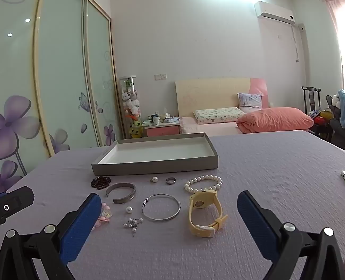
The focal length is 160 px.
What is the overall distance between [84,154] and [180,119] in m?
1.85

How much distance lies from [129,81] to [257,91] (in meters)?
1.95

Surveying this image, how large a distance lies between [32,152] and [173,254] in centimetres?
95.9

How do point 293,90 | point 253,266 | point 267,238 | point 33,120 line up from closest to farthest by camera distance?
point 267,238
point 253,266
point 33,120
point 293,90

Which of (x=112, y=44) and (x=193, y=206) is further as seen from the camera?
(x=112, y=44)

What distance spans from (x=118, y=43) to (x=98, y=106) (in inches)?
47.63

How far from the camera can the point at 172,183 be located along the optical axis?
0.34 metres

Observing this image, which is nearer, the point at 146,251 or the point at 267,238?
the point at 267,238

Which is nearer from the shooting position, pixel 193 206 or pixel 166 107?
pixel 193 206

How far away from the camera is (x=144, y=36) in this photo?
2.12 metres

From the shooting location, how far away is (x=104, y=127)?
1834mm

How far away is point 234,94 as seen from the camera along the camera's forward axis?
231.8 centimetres

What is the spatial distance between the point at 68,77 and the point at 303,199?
5.288 feet

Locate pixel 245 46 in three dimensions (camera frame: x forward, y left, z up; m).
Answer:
(2.148, -1.183, 1.531)

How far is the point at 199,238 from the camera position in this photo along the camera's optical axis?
0.20 m

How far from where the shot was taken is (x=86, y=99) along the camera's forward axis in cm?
146.8

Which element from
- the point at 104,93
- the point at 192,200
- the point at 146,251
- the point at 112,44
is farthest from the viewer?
the point at 112,44

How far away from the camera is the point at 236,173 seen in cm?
35.2

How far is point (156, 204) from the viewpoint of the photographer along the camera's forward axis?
0.925 feet

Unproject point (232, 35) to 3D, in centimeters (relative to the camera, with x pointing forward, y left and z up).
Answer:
(210.0, -95.5, 168.1)

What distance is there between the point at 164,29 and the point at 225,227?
262.1cm

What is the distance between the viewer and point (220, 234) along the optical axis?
0.20 metres

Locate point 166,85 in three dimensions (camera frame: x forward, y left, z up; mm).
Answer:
(2355, 97, 813)
